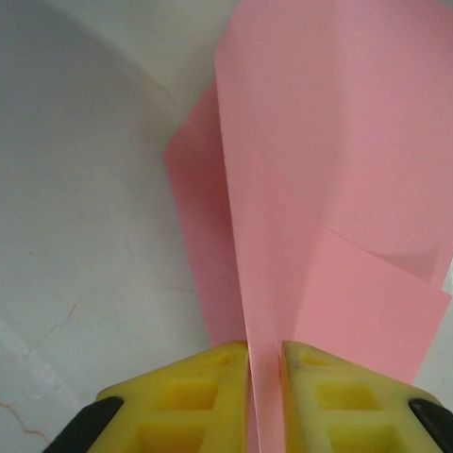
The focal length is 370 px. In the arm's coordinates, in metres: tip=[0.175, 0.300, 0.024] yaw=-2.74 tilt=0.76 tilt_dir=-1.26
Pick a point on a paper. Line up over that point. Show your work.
Paper: pixel (364, 109)
Going straight down, the gripper lands at: (263, 356)
Offset right in the image ~ 0.036 m
Offset up in the image ~ 0.082 m
Image right, in the arm's axes = (cos(yaw), sin(yaw)) = (cos(-2.74), sin(-2.74)) = (-0.920, -0.391)
Image up, in the arm's axes = (-sin(yaw), cos(yaw)) = (0.391, -0.920)
Move = offset right * image right + offset up * image up = 0.036 * (-0.920, -0.391) + 0.082 * (0.391, -0.920) = (-0.001, -0.090) m
Target = tip + move = (0.175, 0.300) + (-0.001, -0.090) = (0.174, 0.210) m
Distance to move = sqrt((-0.001)**2 + (-0.090)**2) = 0.090 m
Lined up to begin with (within 0.02 m)? 0.090 >= 0.02, so no
